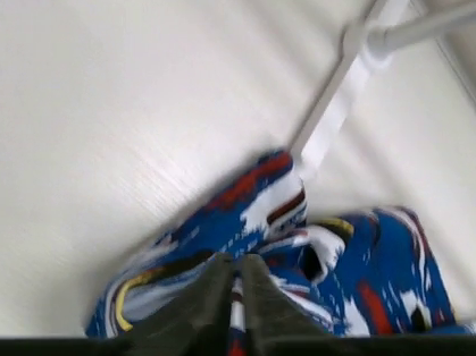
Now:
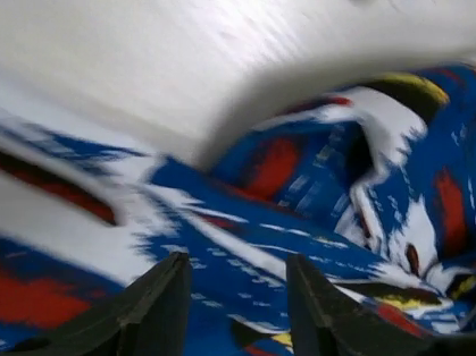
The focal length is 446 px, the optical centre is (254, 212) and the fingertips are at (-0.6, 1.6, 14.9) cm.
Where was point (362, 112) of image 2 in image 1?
[313, 238]
